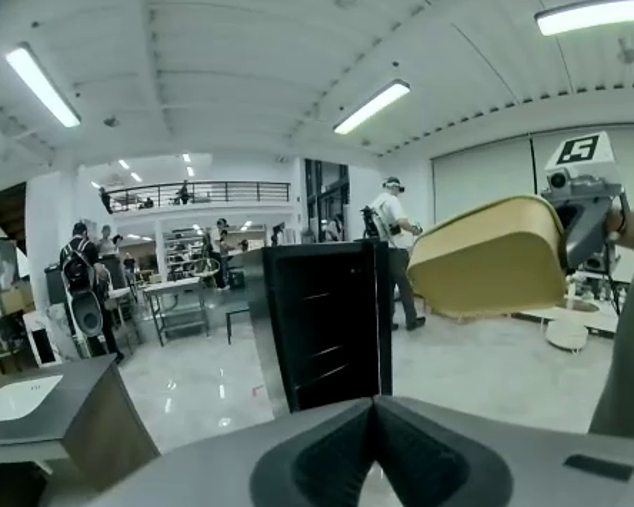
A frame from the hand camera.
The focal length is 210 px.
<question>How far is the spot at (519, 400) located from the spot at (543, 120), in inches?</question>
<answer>Looks like 137.3 in.</answer>
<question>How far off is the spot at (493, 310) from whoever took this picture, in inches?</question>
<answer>The depth is 6.4 in.</answer>
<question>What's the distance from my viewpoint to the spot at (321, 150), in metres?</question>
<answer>Around 3.977 m.</answer>
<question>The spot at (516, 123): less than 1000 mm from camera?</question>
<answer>no</answer>
